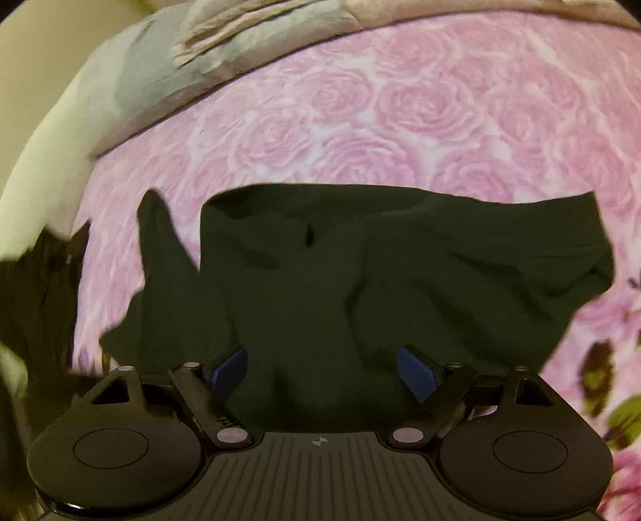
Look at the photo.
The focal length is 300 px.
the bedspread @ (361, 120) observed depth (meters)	0.310
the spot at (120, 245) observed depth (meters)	0.425
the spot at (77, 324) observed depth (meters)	0.428
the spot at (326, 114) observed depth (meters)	0.333
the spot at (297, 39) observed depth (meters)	0.362
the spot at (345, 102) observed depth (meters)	0.329
